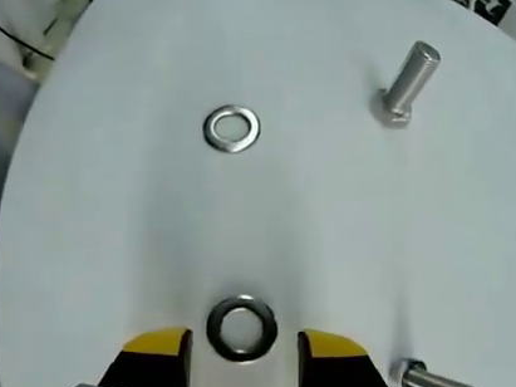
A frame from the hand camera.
> open gripper how much for the metal washer @ (216,141)? No need to be exact. Tell me briefly.
Around 3 cm, I'd say.
> the depth at the metal washer @ (216,141)? No need to be exact. Tell me briefly.
The camera is 16 cm from the metal washer @ (216,141).
